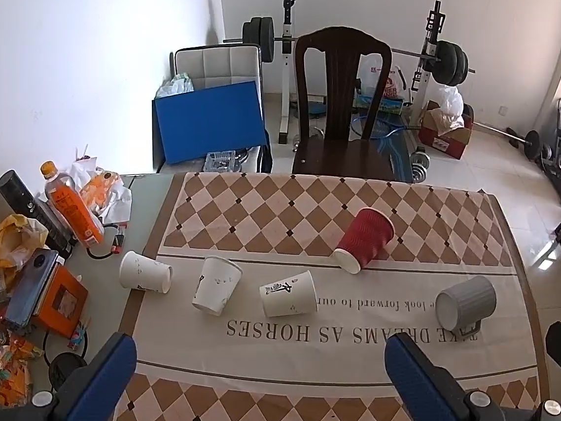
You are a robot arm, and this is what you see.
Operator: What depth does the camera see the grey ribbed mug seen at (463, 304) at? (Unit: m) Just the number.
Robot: 0.434
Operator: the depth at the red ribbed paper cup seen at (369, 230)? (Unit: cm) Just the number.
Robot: 54.2
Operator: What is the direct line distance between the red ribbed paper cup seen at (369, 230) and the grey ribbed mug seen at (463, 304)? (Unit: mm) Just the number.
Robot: 225
